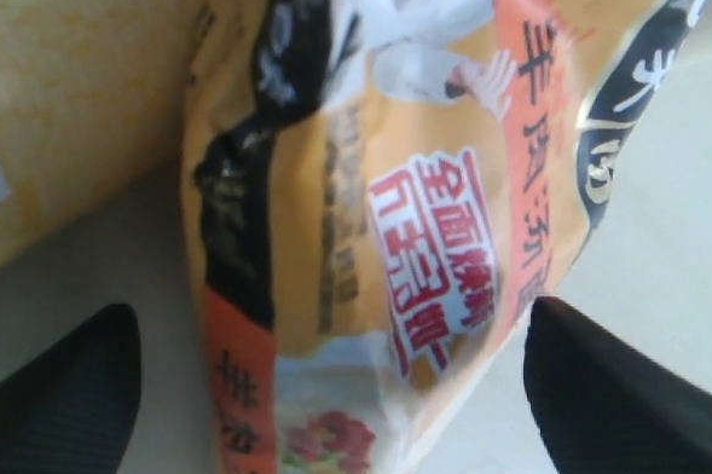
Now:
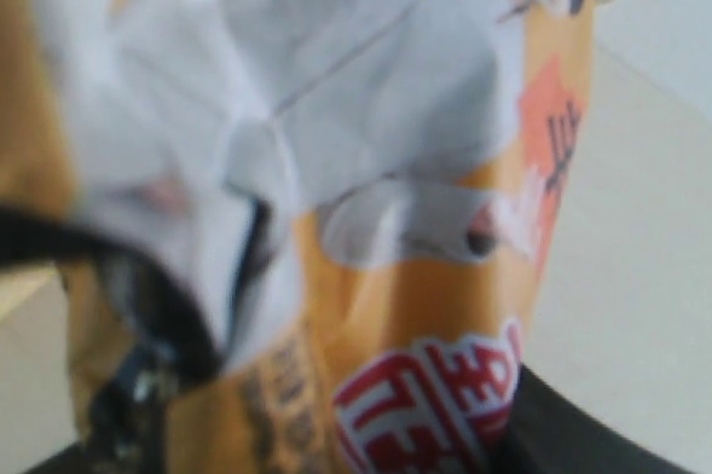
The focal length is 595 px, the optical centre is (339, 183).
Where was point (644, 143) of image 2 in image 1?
out of view
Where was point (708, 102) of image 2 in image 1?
out of view
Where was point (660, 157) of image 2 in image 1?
out of view
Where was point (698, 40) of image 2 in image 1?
out of view
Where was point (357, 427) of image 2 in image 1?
moved
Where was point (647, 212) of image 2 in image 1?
out of view
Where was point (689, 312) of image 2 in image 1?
out of view
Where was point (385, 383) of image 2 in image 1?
moved
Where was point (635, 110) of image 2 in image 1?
out of view
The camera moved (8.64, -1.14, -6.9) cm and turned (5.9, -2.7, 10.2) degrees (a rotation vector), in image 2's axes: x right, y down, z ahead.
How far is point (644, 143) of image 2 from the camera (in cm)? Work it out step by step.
Match in image 1: out of view, so can't triangulate
Estimated depth ≈ 50.8 cm
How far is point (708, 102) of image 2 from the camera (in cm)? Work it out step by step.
Match in image 1: out of view, so can't triangulate
Estimated depth ≈ 56.0 cm
